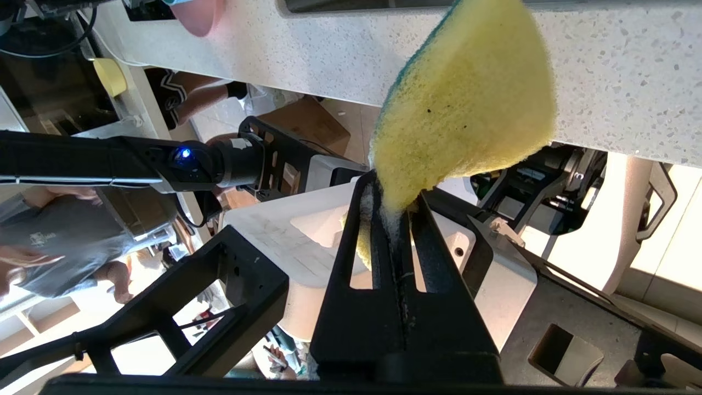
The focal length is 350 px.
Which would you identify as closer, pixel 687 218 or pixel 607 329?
pixel 607 329

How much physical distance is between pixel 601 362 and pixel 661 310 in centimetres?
106.3

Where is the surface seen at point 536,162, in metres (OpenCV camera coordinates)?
(0.519, -0.098, 0.984)

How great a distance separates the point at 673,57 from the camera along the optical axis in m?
0.221

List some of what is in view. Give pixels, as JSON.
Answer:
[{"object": "yellow-green sponge", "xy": [466, 99]}]

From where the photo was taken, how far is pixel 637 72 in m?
0.237

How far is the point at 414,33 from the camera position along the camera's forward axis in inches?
13.34

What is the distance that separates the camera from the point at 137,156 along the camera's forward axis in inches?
19.15

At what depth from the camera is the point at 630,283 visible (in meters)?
1.162

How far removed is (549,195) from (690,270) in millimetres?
523

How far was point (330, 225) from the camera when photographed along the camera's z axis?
41.6 centimetres

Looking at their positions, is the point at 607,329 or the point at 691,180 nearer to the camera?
the point at 607,329

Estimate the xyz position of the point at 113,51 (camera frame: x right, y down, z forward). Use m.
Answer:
(-0.719, -0.443, 1.063)

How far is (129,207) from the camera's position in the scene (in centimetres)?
125.8

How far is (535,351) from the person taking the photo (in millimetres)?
394

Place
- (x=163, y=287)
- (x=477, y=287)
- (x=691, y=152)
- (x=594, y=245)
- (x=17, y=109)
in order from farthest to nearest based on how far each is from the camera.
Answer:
(x=17, y=109)
(x=594, y=245)
(x=477, y=287)
(x=163, y=287)
(x=691, y=152)

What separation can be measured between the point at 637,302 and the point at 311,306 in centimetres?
132.0

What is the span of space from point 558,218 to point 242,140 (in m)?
0.936
